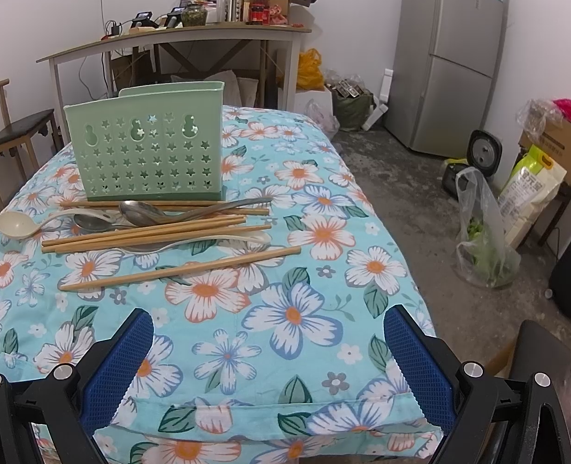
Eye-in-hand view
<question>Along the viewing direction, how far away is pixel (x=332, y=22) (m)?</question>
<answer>1.76 metres</answer>
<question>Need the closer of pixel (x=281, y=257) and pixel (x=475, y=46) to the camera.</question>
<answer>Pixel (x=281, y=257)</answer>
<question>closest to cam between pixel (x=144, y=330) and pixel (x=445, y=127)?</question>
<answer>Pixel (x=144, y=330)</answer>
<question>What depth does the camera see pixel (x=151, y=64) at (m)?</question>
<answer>1.70 metres</answer>
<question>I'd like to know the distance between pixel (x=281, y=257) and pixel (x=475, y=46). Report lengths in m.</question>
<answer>2.11 metres</answer>
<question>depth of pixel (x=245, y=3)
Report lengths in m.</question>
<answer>1.08 metres</answer>
